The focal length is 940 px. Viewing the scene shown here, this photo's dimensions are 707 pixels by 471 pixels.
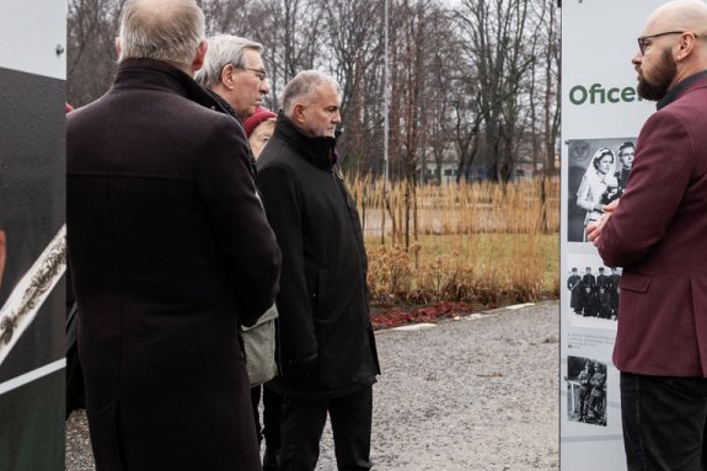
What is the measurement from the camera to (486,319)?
34.4 feet

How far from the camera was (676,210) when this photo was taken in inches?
109

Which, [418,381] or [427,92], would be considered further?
[427,92]

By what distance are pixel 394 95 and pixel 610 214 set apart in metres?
10.7

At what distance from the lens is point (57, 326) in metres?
1.74

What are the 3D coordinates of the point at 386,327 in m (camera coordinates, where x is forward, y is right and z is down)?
(9.75, 0.34, 0.95)

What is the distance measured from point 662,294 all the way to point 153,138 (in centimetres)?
155

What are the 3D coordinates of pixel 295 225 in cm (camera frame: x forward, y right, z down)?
(376, -23, -4)

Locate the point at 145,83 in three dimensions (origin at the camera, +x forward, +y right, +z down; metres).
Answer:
(2.45, -0.54, -0.40)

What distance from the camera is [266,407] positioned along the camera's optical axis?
16.0 ft

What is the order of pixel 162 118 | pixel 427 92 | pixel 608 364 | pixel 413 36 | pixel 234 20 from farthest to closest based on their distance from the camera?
pixel 234 20 > pixel 427 92 > pixel 413 36 > pixel 608 364 > pixel 162 118

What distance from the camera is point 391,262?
11.2m

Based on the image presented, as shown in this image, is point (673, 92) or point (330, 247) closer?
point (673, 92)

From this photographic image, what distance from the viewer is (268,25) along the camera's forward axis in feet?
158

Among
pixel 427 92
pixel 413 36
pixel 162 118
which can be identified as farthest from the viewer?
pixel 427 92

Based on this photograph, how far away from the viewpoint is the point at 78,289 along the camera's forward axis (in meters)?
2.44

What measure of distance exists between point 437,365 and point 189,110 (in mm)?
5751

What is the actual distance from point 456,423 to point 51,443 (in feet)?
14.6

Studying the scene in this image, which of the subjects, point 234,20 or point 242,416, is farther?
point 234,20

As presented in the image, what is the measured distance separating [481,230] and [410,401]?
5547 mm

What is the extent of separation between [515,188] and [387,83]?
3047mm

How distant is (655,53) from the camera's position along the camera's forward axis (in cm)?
300

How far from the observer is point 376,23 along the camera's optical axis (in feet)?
150
